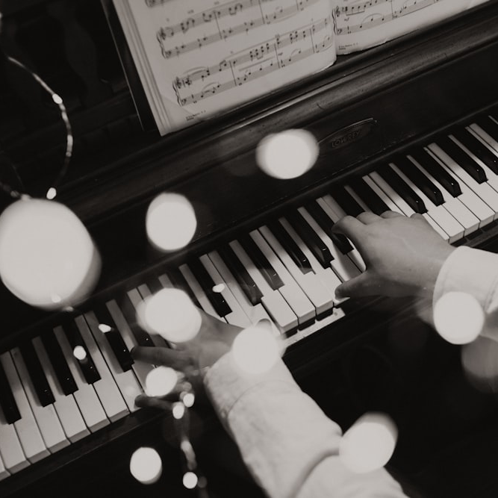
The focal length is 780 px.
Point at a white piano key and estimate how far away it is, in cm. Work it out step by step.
Pixel: (26, 415)
Endpoints: (4, 352), (37, 461)
Size in pixels = √((37 − 4)² + (461 − 352)²) = 114 px
Physical size ≈ 13.8 cm
Distance from the camera = focal length × physical size ÷ size in pixels = 780 × 13.8 ÷ 114 = 94.4 cm
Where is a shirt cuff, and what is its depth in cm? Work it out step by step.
Pixel: (238, 382)
Endpoints: (206, 389), (289, 370)
Size in pixels = √((289 − 206)² + (389 − 370)²) = 85 px
Physical size ≈ 9.7 cm
Distance from the camera = focal length × physical size ÷ size in pixels = 780 × 9.7 ÷ 85 = 89.0 cm
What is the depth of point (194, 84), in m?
0.963
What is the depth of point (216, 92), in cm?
98.1
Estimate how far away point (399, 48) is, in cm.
108.0
